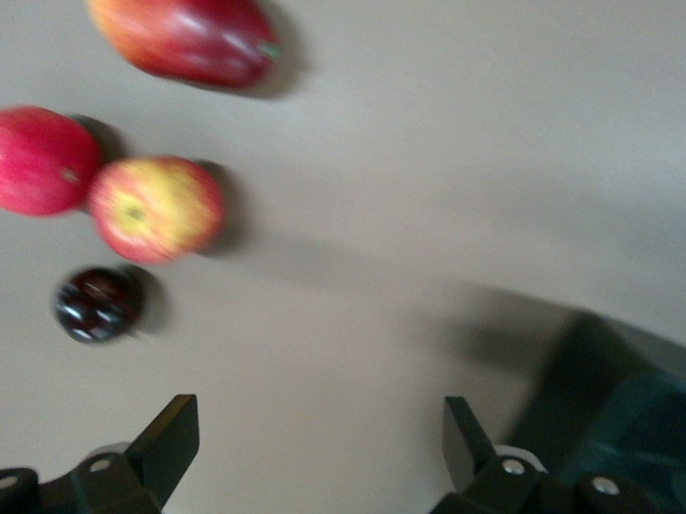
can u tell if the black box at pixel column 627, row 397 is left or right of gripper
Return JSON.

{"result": "right"}

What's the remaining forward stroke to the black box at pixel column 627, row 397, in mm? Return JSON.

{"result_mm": 17}

